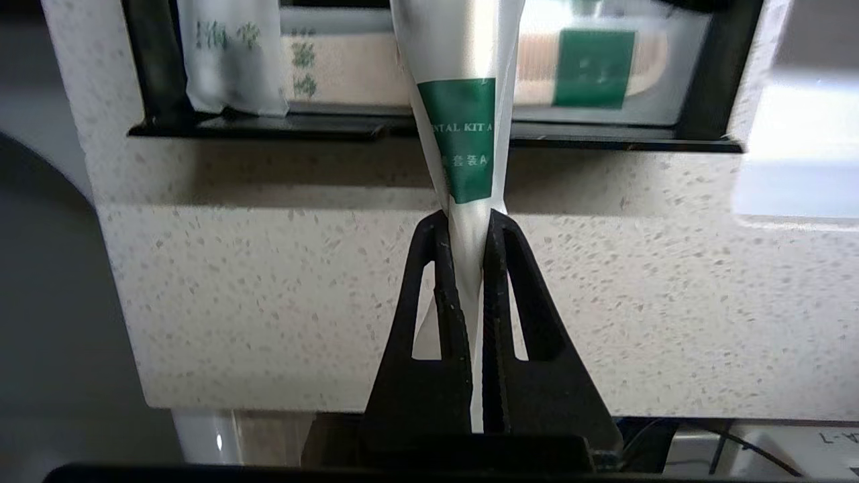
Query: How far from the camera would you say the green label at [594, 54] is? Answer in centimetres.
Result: 16.6 cm
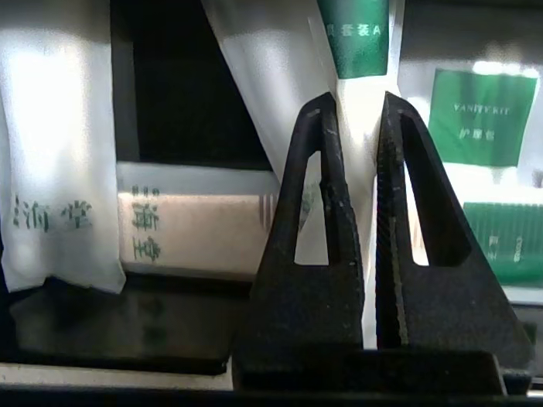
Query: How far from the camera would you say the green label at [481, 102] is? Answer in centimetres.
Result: 14.6 cm
